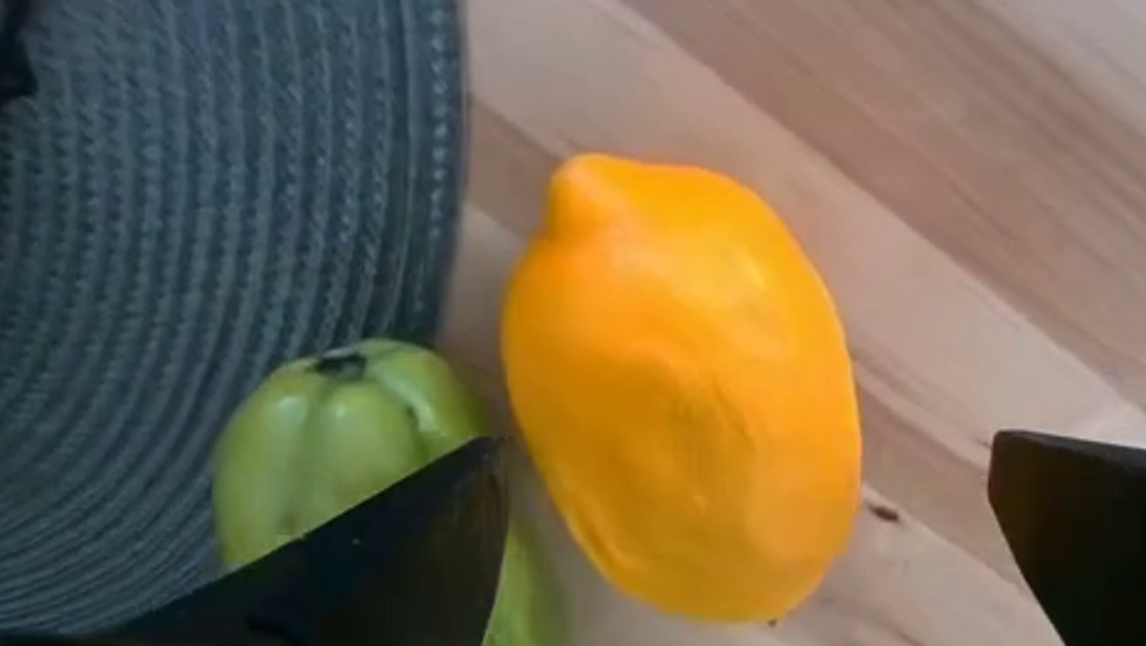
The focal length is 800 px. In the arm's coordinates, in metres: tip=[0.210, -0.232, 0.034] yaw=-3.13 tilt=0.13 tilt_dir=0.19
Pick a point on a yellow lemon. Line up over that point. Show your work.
Yellow lemon: pixel (678, 388)
Spot straight below the gripper: (753, 459)
Gap right in the picture ≈ -0.010 m
Gap up in the picture ≈ 0.010 m
Picture right, in the arm's axes = (cos(yaw), sin(yaw)) = (cos(-3.13), sin(-3.13)) = (-1.000, -0.012)
Picture up, in the arm's axes = (-sin(yaw), cos(yaw)) = (0.012, -1.000)
Move = gap right × picture right + gap up × picture up = -0.010 × (-1.000, -0.012) + 0.010 × (0.012, -1.000) = (0.010, -0.010) m
Target = tip + move = (0.210, -0.232) + (0.010, -0.010) = (0.220, -0.242) m
Distance to move = √(0.010² + (-0.010)²) = 0.014 m
Lined up before the move (within 0.02 m)? 0.014 < 0.02, so yes
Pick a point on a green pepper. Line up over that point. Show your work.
Green pepper: pixel (333, 440)
Spot straight below the gripper: (753, 459)
Gap right in the picture ≈ -0.059 m
Gap up in the picture ≈ 0.001 m
Picture right, in the arm's axes = (cos(yaw), sin(yaw)) = (cos(-3.13), sin(-3.13)) = (-1.000, -0.012)
Picture up, in the arm's axes = (-sin(yaw), cos(yaw)) = (0.012, -1.000)
Move = gap right × picture right + gap up × picture up = -0.059 × (-1.000, -0.012) + 0.001 × (0.012, -1.000) = (0.059, 0.000) m
Target = tip + move = (0.210, -0.232) + (0.059, 0.000) = (0.269, -0.232) m
Distance to move = √(0.059² + 0.000²) = 0.059 m
Lined up before the move (within 0.02 m)? 0.059 ≥ 0.02, so no
